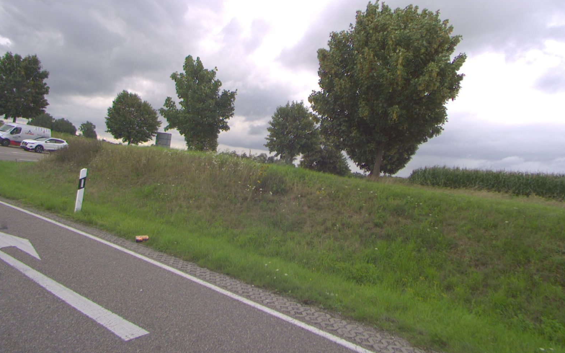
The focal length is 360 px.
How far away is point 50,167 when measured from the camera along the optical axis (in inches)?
591

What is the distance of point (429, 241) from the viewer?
658 centimetres

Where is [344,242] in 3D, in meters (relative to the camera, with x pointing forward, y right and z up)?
(7.13, 1.23, -1.26)

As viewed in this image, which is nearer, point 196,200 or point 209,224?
point 209,224

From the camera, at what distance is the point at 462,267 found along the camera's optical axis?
19.4 ft

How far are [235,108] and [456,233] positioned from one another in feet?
60.3

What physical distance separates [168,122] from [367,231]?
1755cm

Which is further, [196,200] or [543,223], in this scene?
[196,200]

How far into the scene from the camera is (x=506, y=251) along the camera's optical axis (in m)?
6.02

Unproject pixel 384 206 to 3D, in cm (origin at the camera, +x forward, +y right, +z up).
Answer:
(783, 222, -62)

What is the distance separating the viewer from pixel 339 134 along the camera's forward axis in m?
19.0

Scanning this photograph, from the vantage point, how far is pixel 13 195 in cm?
898

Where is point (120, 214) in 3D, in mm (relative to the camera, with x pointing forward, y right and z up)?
(8818, -4084, -918)

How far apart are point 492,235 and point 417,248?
1.28 m

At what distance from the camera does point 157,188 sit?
36.7ft

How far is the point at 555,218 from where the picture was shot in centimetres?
646

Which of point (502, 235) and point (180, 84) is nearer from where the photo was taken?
point (502, 235)

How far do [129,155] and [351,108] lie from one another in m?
10.4

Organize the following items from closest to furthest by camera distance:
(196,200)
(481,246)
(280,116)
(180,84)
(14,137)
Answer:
(481,246)
(196,200)
(180,84)
(14,137)
(280,116)

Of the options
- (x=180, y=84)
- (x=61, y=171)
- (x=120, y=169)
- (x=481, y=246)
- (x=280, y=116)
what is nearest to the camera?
(x=481, y=246)

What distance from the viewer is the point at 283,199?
9194mm

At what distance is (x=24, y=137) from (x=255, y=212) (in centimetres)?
3694

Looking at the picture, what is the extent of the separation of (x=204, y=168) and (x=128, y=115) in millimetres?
52558
